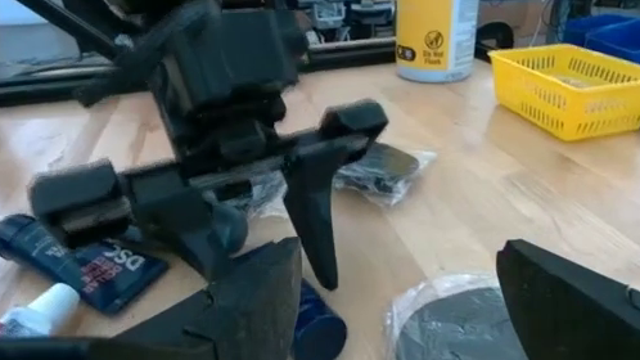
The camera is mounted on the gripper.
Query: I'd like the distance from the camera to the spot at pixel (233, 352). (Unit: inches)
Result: 2.6 inches
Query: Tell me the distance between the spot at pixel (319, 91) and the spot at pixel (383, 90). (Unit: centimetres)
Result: 8.5 centimetres
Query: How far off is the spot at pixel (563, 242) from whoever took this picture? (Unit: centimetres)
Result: 26.0 centimetres
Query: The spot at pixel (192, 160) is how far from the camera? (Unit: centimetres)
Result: 21.5 centimetres
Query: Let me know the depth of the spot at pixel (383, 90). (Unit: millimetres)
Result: 545 millimetres
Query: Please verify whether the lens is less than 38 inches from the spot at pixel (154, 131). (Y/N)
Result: Y
